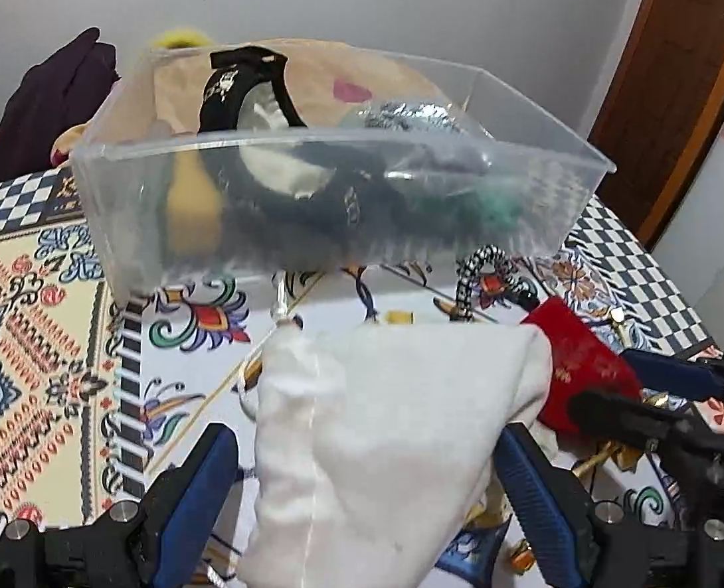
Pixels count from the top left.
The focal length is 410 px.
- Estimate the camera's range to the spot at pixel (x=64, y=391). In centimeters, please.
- 12.7 cm
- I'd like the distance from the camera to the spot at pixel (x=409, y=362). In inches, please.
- 4.9 in
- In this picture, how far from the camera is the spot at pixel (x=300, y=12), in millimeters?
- 1250 mm
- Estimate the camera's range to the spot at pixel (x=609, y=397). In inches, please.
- 5.0 in
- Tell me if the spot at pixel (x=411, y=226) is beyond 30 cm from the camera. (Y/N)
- N
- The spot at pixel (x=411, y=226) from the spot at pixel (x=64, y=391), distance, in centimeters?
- 16.8 cm
